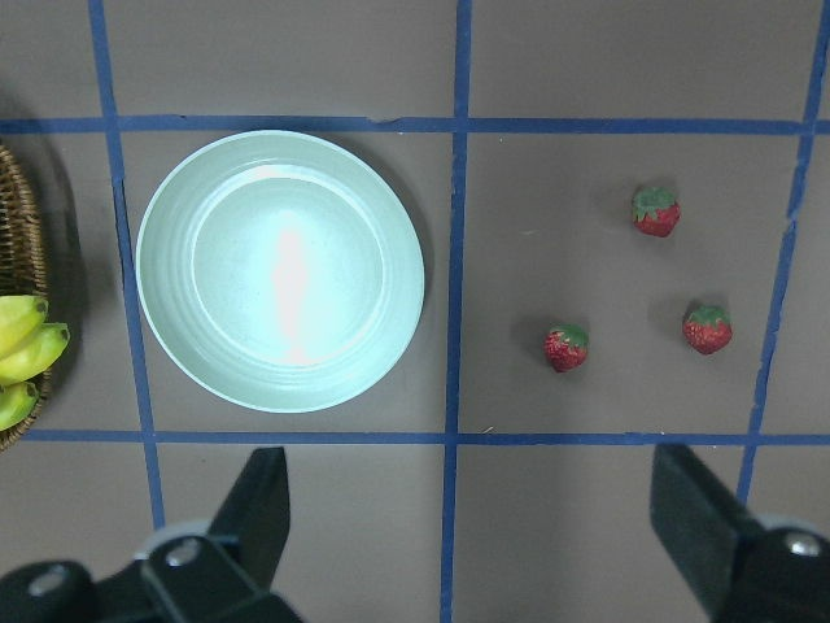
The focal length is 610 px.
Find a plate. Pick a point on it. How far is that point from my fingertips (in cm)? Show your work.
Where the fingertips would meet: at (469, 457), depth ≈ 15.9 cm
Plate: at (280, 262), depth ≈ 43.4 cm
Ahead = object depth - fingertip depth = 43.4 - 15.9 = 27.5 cm
Right of the fingertips ≈ -11.5 cm
Down from the fingertips ≈ -7.2 cm
Total distance = sqrt(ahead^2 + right^2 + down^2) = sqrt(27.5^2 + (-11.5)^2 + (-7.2)^2) = 30.7 cm
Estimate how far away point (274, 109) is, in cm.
40.8
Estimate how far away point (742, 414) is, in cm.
47.7
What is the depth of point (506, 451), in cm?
48.5
